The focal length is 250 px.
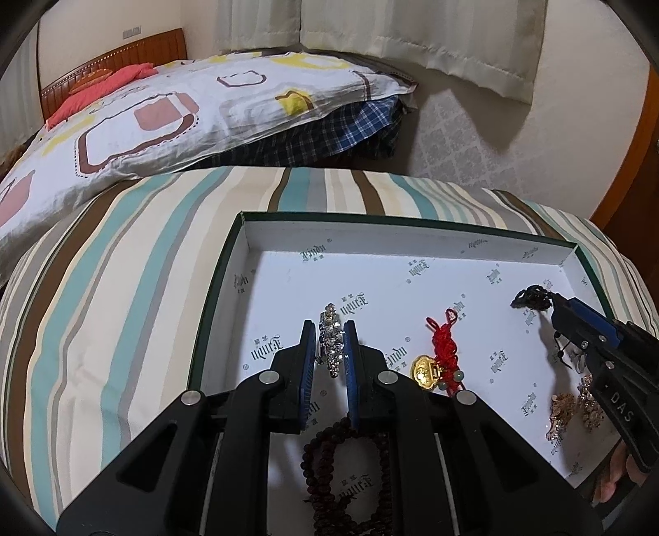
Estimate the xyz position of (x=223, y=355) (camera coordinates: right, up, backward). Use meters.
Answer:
(-0.056, -0.047, -0.120)

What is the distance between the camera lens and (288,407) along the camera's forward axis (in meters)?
0.063

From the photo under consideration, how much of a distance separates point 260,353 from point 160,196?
0.212 meters

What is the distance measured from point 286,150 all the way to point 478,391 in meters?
0.587

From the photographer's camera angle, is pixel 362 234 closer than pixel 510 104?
Yes

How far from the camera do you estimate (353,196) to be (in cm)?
22.9

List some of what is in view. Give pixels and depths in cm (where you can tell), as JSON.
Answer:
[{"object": "rhinestone hair clip", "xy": [331, 344], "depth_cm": 13.2}, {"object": "bed", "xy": [164, 111], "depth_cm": 35.1}, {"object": "striped cloth", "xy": [123, 313], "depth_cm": 13.4}, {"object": "white box tray", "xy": [243, 264], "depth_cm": 16.3}, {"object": "dark bead bracelet", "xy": [350, 473]}]

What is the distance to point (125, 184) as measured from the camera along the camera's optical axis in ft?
0.867

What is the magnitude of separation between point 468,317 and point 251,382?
0.486 feet

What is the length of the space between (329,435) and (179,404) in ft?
0.243

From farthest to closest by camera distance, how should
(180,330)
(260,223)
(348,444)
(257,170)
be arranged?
(257,170) → (260,223) → (180,330) → (348,444)

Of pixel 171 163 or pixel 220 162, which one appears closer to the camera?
pixel 171 163

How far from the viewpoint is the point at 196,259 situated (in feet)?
0.556

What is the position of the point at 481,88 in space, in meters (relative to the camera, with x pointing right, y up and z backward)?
(0.447, 0.524, -0.511)

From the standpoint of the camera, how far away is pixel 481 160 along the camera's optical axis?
26.17 inches

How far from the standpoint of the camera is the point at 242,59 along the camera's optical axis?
2.316 ft

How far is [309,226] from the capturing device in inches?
6.44

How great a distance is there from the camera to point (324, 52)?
70.8 centimetres
